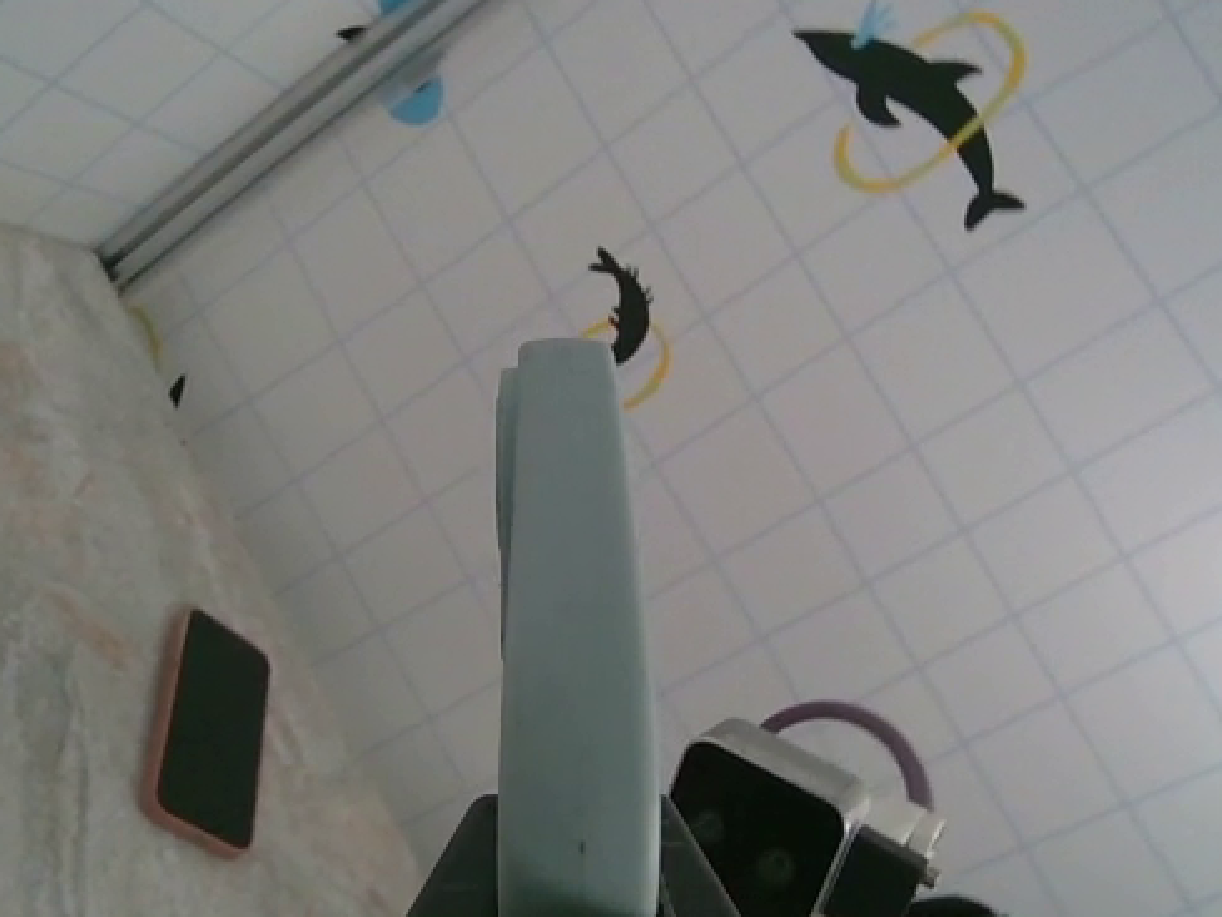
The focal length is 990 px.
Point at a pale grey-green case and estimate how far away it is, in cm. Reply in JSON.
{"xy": [572, 630], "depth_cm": 8.2}
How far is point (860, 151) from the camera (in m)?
0.660
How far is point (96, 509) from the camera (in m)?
0.599
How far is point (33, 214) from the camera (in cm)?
70.8
